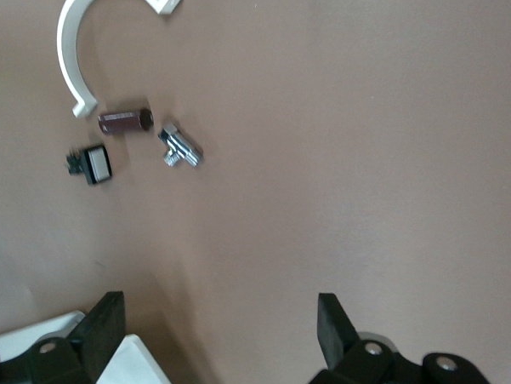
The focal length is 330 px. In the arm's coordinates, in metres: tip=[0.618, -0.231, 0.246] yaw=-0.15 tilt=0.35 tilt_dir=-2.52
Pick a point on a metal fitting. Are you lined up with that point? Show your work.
Metal fitting: pixel (181, 149)
Going straight down, the gripper lands at: (286, 171)
Offset right in the picture: about -0.125 m
Offset up in the picture: about 0.026 m
Picture right, in the arm's axes = (cos(yaw), sin(yaw)) = (cos(-0.15), sin(-0.15)) = (0.989, -0.149)
Picture up, in the arm's axes = (-sin(yaw), cos(yaw)) = (0.149, 0.989)
Move = offset right * picture right + offset up * picture up = -0.125 * (0.989, -0.149) + 0.026 * (0.149, 0.989) = (-0.120, 0.044) m
Goal = tip + move = (0.618, -0.231) + (-0.120, 0.044) = (0.498, -0.187) m
Distance to move = sqrt((-0.120)^2 + 0.044^2) = 0.128 m
Lined up (within 0.02 m)? 0.128 >= 0.02, so no
